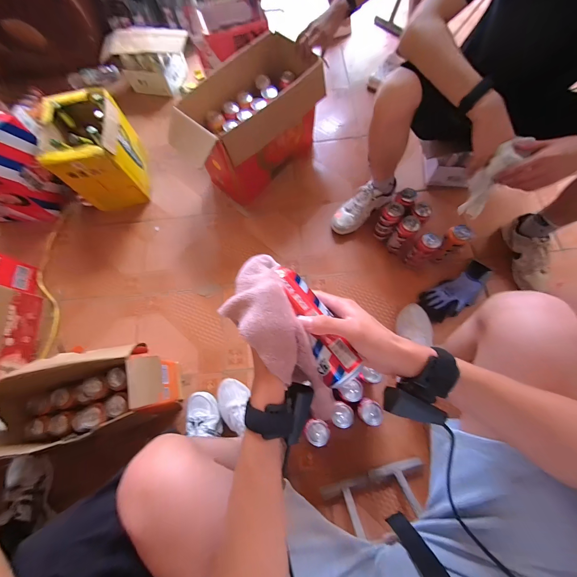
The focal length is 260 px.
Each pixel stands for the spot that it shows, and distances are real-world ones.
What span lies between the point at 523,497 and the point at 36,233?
1561mm

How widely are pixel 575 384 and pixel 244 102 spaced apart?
1.101m

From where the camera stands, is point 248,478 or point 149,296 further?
point 149,296

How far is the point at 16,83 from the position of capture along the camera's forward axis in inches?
48.43

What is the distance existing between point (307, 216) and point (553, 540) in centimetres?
94.7

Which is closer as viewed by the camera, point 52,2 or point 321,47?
point 321,47

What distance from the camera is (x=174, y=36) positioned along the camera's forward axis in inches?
46.35

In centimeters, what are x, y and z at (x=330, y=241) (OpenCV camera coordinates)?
(15.8, -17.4, 98.5)

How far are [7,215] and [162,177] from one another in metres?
0.589

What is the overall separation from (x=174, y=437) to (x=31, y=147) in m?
1.044

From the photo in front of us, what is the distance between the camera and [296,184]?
1.025 meters

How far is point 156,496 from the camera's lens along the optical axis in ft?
0.998

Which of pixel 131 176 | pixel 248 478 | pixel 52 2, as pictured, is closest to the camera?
pixel 248 478

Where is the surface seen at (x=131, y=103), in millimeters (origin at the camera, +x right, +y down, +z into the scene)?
(-738, -872, 1242)

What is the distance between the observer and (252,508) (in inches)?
10.60

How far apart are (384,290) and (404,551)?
0.680 m

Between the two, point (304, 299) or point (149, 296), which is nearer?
point (304, 299)

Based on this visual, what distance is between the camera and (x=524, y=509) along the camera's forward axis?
33.9cm

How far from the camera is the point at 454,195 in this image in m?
0.969

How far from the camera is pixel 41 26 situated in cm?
113.2

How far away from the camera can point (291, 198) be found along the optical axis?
3.337 ft

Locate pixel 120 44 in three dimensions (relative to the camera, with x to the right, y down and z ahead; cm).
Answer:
(-71.7, -104.4, 112.8)

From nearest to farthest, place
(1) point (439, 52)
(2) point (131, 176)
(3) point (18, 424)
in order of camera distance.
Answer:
(1) point (439, 52)
(3) point (18, 424)
(2) point (131, 176)
